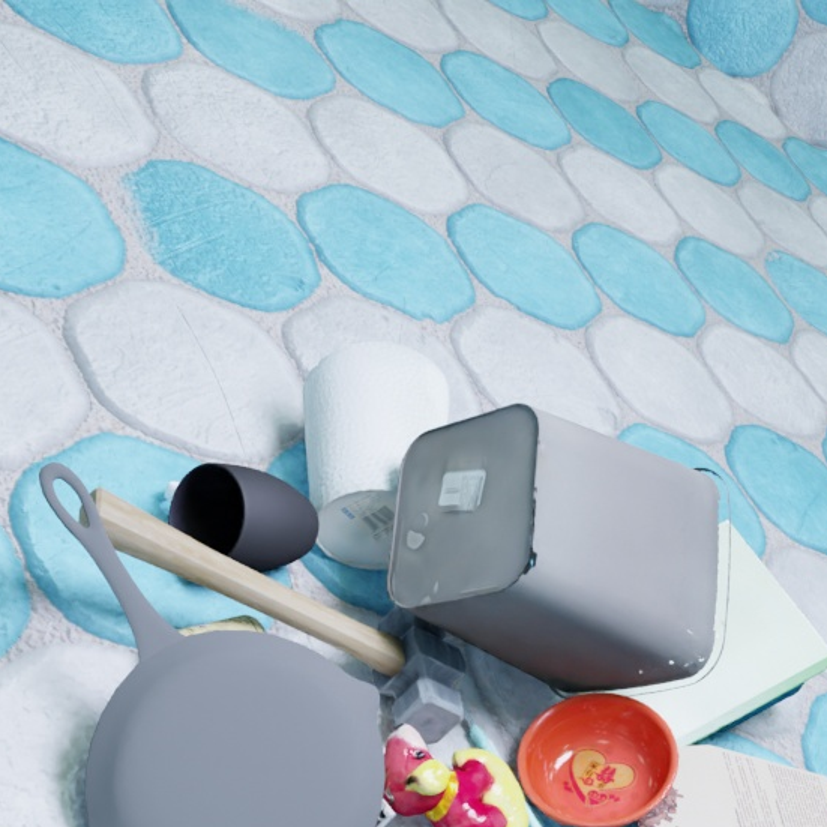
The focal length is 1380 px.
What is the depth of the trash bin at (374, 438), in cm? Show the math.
Opposite edges: (376, 341), (376, 571)
Actual size ≈ 19.9 cm
Apparent size = 571 - 341 = 230 px
Depth = focal length · actual size / apparent size = 1380 · 19.9 / 230 = 119.4 cm
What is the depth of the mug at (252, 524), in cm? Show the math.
Opposite edges: (178, 482), (313, 547)
Actual size ≈ 11.9 cm
Apparent size = √((313 - 178)² + (547 - 482)²) = 150 px
Depth = focal length · actual size / apparent size = 1380 · 11.9 / 150 = 109.5 cm
